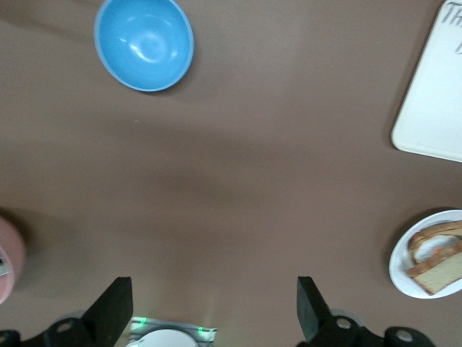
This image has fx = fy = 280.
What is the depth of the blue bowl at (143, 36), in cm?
39.5
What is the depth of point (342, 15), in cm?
44.5
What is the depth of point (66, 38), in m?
0.430
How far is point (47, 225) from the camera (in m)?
0.536
